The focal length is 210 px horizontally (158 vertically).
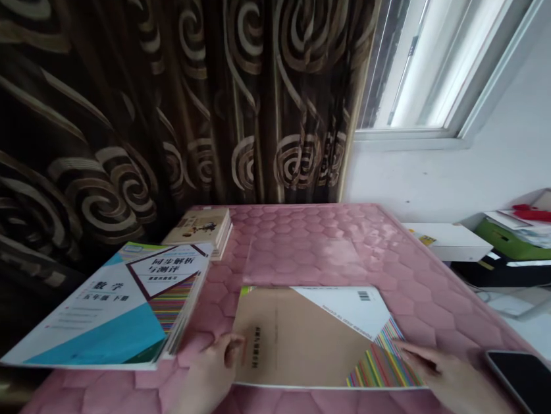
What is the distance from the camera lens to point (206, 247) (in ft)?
1.61

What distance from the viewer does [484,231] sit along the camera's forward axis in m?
1.20

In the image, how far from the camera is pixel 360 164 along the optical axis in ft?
3.13

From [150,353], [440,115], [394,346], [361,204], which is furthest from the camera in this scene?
[440,115]

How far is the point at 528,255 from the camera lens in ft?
3.43

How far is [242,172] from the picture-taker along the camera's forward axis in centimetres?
78.2

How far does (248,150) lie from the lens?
71.5 cm

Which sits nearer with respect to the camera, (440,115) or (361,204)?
(361,204)

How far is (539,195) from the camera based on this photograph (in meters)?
1.14

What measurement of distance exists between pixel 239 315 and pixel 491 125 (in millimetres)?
1249

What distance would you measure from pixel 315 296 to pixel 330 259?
0.497ft

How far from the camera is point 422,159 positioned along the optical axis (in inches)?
37.85

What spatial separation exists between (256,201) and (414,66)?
1.10 metres

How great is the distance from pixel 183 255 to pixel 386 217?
27.03 inches

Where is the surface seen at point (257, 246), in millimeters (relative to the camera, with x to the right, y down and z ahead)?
(-53, 158, 615)

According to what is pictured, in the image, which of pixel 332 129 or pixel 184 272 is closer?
pixel 184 272

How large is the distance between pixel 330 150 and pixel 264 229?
1.440 feet

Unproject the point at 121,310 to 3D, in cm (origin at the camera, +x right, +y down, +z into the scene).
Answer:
(-26.4, 23.6, 33.4)

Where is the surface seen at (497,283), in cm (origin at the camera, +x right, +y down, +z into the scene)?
(124.1, 56.8, 114.9)

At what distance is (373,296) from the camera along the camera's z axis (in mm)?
428

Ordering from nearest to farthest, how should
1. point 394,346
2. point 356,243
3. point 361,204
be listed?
1. point 394,346
2. point 356,243
3. point 361,204

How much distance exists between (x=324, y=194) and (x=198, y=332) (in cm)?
73.8

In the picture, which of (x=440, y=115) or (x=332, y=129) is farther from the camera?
(x=440, y=115)
